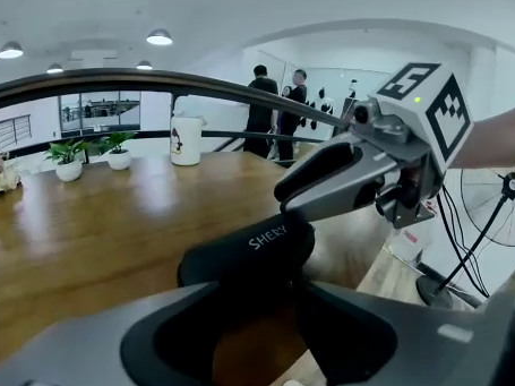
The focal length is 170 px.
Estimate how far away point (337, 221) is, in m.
0.311
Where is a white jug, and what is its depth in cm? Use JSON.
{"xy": [185, 128], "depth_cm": 38.9}
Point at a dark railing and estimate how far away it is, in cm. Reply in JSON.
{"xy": [149, 82], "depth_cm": 44.1}
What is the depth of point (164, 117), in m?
4.343
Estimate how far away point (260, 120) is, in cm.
191.3
